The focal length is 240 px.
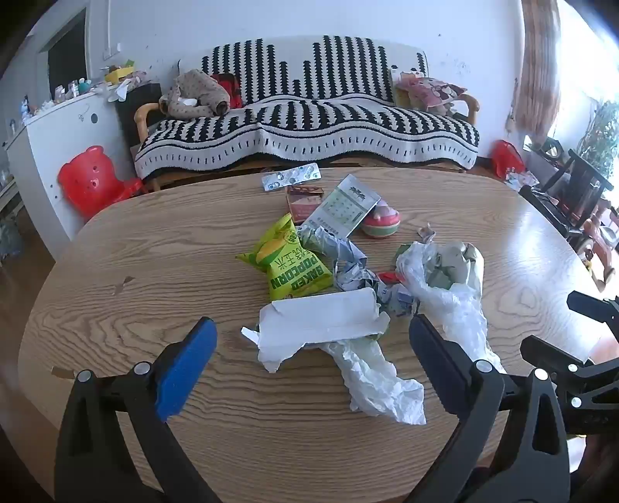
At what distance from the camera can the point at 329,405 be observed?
172 millimetres

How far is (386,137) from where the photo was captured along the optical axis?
873 mm

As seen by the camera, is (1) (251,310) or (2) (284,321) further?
(1) (251,310)

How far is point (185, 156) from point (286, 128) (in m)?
0.444

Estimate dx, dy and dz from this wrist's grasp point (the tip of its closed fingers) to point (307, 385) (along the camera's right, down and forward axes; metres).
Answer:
(-0.002, 0.083, 0.056)

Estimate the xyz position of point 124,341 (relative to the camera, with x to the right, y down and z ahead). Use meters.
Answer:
(-0.222, 0.108, 0.205)

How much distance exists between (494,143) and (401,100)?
1298 millimetres

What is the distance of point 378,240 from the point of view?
1.069 feet

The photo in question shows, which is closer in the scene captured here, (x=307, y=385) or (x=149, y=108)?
(x=307, y=385)

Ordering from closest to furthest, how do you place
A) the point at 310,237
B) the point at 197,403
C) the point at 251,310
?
1. the point at 197,403
2. the point at 251,310
3. the point at 310,237

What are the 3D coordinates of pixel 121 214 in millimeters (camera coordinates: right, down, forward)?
(-432, -84, 415)

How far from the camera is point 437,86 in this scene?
902 mm

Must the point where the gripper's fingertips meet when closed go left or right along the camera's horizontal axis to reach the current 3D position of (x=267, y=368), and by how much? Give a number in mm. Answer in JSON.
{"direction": "left", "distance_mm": 36}

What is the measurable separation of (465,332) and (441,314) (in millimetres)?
29

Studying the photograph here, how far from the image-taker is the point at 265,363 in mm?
177

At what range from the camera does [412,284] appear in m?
0.205

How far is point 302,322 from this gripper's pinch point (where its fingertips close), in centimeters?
6.3

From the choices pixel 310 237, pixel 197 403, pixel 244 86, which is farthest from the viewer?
pixel 244 86

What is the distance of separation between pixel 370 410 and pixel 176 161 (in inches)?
42.65

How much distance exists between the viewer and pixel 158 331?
8.65 inches

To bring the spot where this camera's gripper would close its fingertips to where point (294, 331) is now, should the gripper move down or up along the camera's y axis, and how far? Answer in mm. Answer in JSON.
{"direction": "down", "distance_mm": 30}

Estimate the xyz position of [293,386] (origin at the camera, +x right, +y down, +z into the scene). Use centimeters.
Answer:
(-1.6, 11.9, 18.6)

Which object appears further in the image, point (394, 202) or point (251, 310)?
point (394, 202)

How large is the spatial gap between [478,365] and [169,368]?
11.1 cm

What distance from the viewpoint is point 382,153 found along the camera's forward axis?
35.95 inches

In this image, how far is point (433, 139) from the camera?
0.872 m

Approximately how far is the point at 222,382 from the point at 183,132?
3.328 ft
